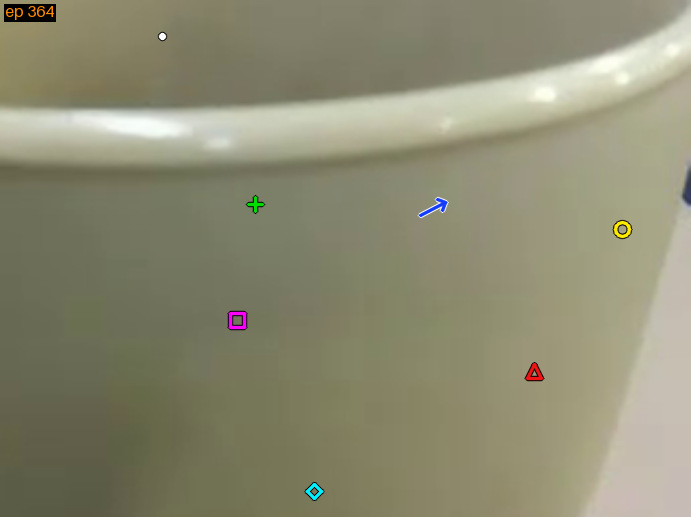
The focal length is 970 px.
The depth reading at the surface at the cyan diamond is 6.4 cm.
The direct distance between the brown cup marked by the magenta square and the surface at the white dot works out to 7.0 cm.
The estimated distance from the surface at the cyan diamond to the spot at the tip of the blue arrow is 2.2 cm.
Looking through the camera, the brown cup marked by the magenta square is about 5.5 cm away.
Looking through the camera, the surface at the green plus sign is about 5.2 cm away.
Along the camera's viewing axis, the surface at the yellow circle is 6.4 cm out.
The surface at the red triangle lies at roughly 6.6 cm from the camera.
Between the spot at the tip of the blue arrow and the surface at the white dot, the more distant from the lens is the surface at the white dot.
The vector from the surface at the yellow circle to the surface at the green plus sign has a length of 2.6 cm.
